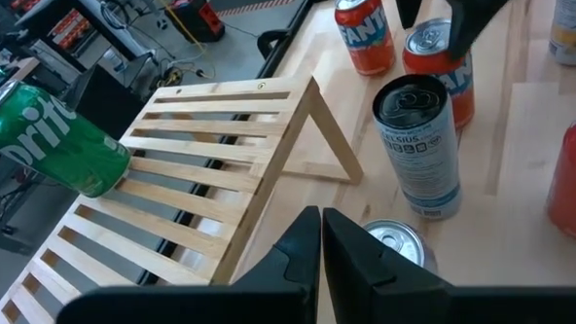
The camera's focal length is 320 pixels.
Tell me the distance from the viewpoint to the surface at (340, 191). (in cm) 40.7 cm
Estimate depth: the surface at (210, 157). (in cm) 28.9 cm
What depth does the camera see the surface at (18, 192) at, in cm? 241.2 cm
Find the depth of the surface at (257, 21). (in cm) 279.6 cm
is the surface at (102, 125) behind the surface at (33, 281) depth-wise yes
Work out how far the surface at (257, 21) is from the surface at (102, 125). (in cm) 154.2 cm
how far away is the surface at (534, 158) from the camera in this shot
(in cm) 31.7 cm
